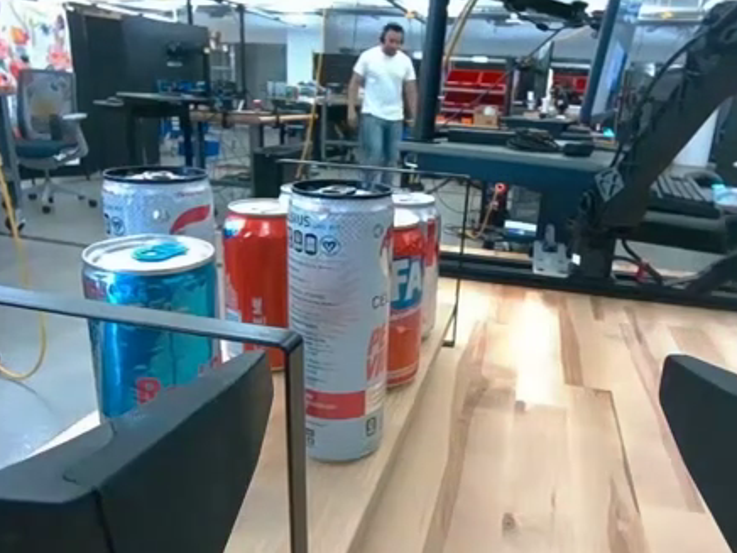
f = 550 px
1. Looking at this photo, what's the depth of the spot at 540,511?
~34.6 cm
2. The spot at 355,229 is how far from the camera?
~27.6 cm
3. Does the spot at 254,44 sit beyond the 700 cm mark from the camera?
nope
